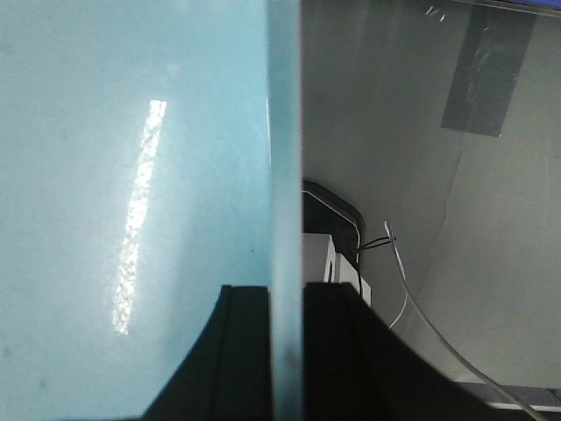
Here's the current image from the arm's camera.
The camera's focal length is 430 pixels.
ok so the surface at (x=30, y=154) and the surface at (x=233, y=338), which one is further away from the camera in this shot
surface at (x=30, y=154)
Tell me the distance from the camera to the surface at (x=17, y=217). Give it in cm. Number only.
18.1
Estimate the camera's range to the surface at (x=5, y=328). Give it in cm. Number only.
18.7
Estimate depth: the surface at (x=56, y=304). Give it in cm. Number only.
18.5
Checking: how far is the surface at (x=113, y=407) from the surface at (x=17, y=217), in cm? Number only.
9.2
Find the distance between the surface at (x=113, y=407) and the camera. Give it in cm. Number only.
19.2
